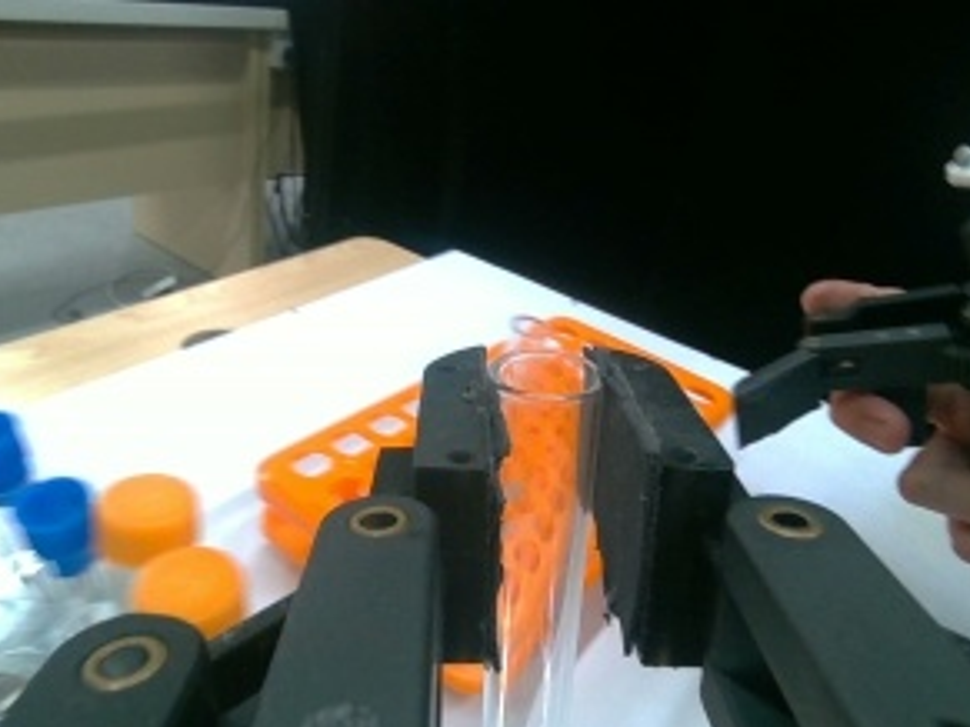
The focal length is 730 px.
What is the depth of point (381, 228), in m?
1.528
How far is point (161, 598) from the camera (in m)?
0.122
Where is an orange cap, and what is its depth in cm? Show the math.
Location: (188, 588)
Opposite edges: (142, 567), (246, 605)
Apparent span = √((246 − 142)² + (605 − 567)²) = 111 px
Physical span ≈ 2.1 cm
Depth = focal length × physical span / apparent span = 730 × 2.1 / 111 = 13.8 cm
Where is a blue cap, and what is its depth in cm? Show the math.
Location: (51, 501)
Opposite edges: (50, 482), (57, 571)
Apparent span = √((57 − 50)² + (571 − 482)²) = 89 px
Physical span ≈ 2.0 cm
Depth = focal length × physical span / apparent span = 730 × 2.0 / 89 = 16.4 cm
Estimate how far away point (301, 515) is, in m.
0.281
